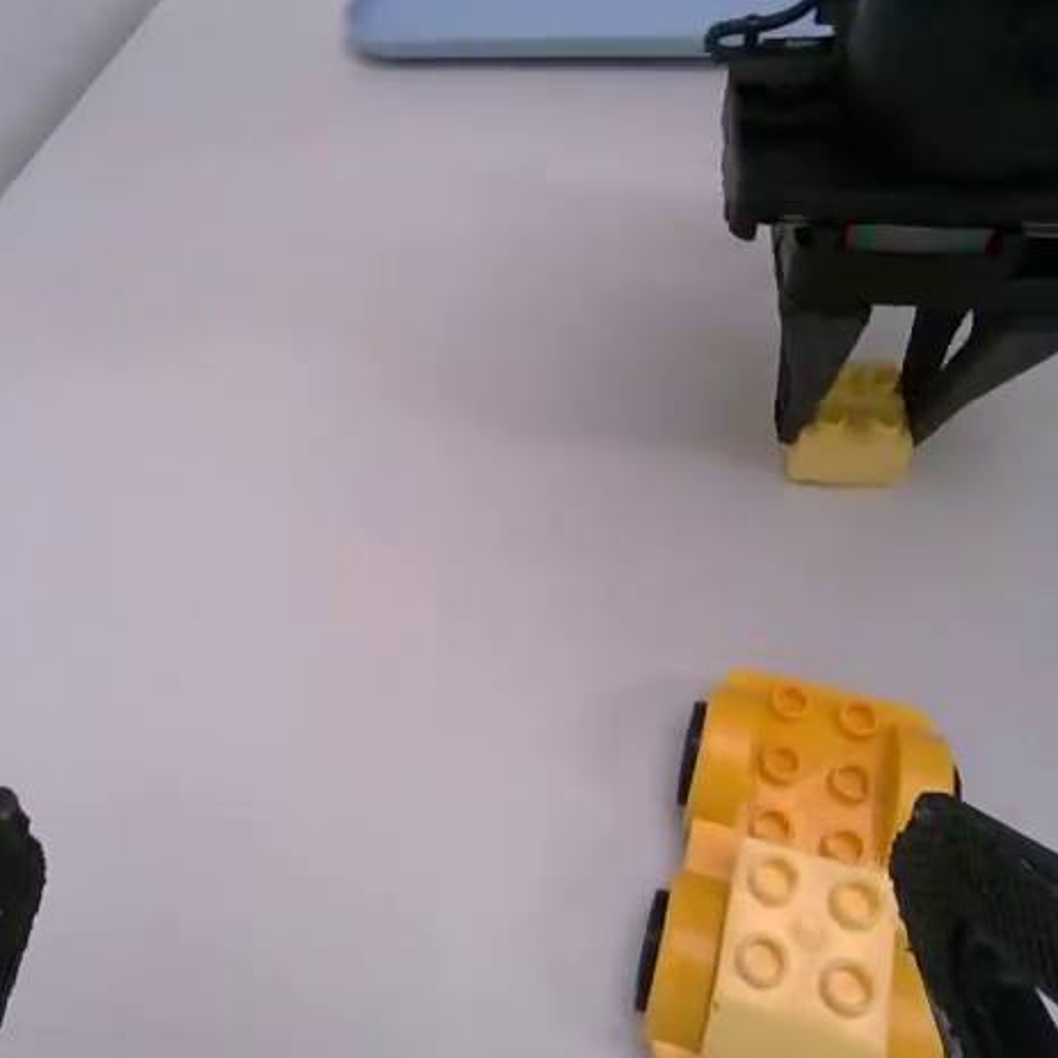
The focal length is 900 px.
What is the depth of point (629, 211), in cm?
36.5
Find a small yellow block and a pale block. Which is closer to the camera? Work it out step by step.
Small yellow block: at (848, 451), depth ≈ 26.5 cm
Pale block: at (803, 967), depth ≈ 17.3 cm
Depths: 17.3 < 26.5
Closer: pale block
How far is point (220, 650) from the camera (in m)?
0.276
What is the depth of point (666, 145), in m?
0.387
